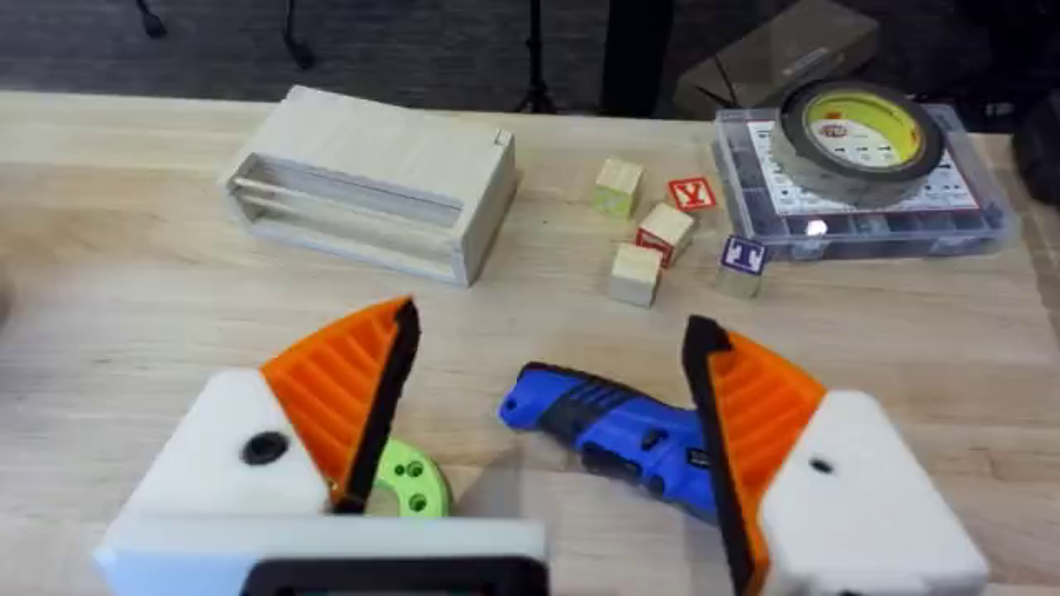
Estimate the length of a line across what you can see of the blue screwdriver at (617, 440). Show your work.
True size ≈ 5.4 cm
Opposite edges: (603, 474), (640, 392)
Size in pixels = √((640 − 603)² + (474 − 392)²) = 90 px
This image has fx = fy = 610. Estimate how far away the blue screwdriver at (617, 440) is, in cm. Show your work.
Distance from the camera = focal length × true size / size in pixels = 610 × 5.4 / 90 = 36.6 cm
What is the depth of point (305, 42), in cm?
204.5
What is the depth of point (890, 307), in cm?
42.8
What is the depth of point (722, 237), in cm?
46.1
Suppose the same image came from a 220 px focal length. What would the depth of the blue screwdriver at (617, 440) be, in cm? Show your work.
Distance from the camera = focal length × true size / size in pixels = 220 × 5.4 / 90 = 13.2 cm
